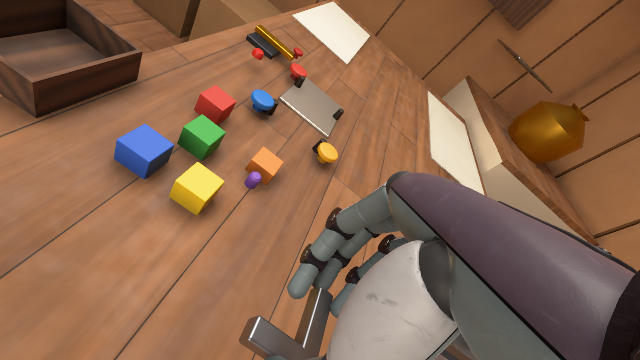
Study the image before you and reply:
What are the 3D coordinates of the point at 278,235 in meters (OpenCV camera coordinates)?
(-0.065, 0.086, 0.428)

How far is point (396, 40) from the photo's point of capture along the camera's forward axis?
7.128ft

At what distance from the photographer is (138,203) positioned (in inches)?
13.24

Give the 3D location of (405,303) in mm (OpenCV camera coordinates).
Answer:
(23, 34, 75)

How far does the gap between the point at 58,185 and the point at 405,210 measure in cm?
37.3

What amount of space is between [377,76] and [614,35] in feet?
6.116

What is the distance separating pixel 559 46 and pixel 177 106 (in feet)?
8.269

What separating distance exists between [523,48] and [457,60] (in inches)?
16.75

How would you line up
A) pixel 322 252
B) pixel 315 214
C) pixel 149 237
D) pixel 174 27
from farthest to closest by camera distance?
pixel 174 27 > pixel 315 214 > pixel 149 237 > pixel 322 252

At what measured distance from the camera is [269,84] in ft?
2.145

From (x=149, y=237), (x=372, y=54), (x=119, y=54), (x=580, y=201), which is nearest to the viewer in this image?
(x=149, y=237)

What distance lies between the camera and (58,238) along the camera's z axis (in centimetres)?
27.5

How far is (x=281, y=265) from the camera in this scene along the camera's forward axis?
0.402 m

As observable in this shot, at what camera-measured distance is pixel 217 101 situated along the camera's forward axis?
1.505 feet

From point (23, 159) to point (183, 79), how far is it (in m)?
0.269

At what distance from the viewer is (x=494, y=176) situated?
4.032ft

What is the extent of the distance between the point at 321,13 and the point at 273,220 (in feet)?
3.627

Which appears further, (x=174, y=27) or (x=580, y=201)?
(x=174, y=27)

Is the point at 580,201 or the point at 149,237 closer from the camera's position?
the point at 149,237

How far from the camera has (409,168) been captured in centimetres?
84.2

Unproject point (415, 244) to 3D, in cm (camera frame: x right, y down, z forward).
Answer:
(2.9, 2.0, 8.4)

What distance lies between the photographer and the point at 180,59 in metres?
0.524

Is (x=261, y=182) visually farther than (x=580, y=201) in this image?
No
